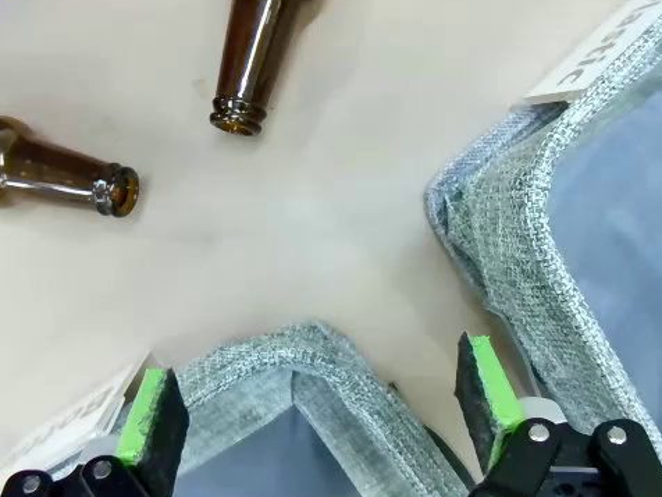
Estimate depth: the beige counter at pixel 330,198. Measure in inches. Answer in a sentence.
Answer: Measured from the camera, the beige counter at pixel 330,198 is 10.1 inches away.
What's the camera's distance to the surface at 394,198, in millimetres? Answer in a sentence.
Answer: The surface at 394,198 appears at a camera distance of 253 millimetres.
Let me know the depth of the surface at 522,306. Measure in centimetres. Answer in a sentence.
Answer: Along the camera's viewing axis, the surface at 522,306 is 16.0 centimetres out.
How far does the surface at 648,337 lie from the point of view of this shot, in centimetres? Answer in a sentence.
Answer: The surface at 648,337 sits 23.0 centimetres from the camera.
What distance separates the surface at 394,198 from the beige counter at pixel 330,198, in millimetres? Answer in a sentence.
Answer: The straight-line distance between the surface at 394,198 and the beige counter at pixel 330,198 is 32 millimetres.
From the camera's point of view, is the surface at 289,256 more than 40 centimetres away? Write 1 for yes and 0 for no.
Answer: 0
